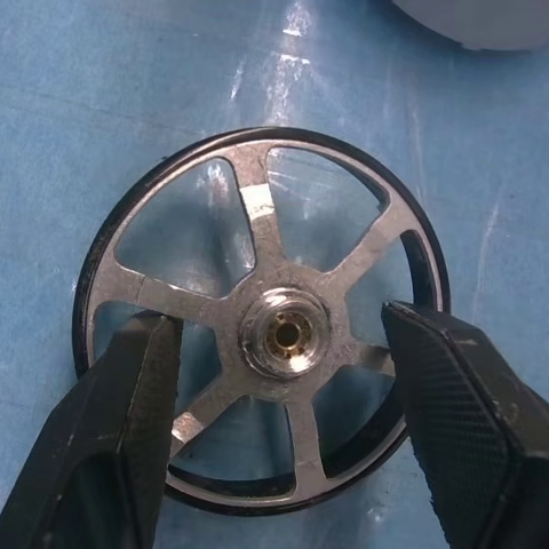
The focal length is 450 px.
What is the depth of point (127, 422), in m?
0.07
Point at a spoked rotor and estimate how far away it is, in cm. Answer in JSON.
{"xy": [263, 321], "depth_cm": 9.7}
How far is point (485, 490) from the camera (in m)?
0.07
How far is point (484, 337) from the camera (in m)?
0.08
